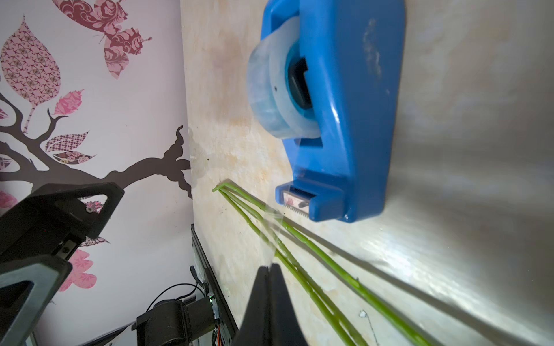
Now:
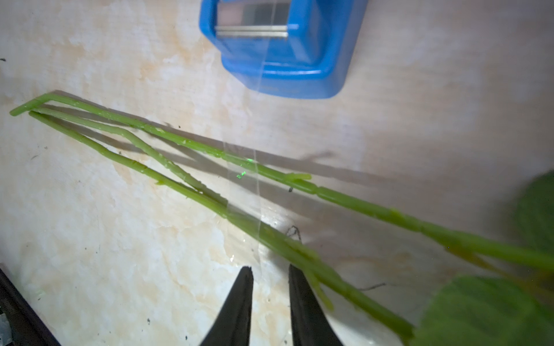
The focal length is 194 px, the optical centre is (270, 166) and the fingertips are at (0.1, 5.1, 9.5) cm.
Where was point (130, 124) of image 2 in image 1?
[259, 207]
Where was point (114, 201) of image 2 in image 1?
[256, 250]
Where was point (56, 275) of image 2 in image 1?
[234, 285]
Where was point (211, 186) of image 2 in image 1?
[304, 261]
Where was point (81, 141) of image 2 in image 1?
[238, 212]
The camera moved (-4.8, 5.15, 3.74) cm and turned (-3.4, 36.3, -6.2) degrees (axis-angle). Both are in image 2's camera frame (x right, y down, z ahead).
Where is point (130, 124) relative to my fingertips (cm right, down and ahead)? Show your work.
Same point in image 1: (259, 207)
Lens distortion: small, but non-square pixels can throw off triangulation
Depth ~ 14.0 cm
Right of the camera ~ -10.1 cm
Down from the camera ~ -2.8 cm
Offset = (right, down, depth) - fingertips = (-10.1, -2.8, 14.0) - (0.1, 5.1, 9.5) = (-10.2, -7.9, 4.5) cm
Is that point where the fingertips would close? no
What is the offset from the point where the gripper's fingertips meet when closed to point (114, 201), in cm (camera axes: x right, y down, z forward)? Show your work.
Same point in image 1: (256, 250)
Lens distortion: small, but non-square pixels can throw off triangulation
Depth ~ 15.9 cm
Right of the camera ~ -12.7 cm
Down from the camera ~ 2.7 cm
Offset = (right, down, depth) - fingertips = (-12.7, 2.7, 15.9) - (0.1, 5.1, 9.5) = (-12.8, -2.4, 6.4) cm
Is that point where the fingertips would close? no
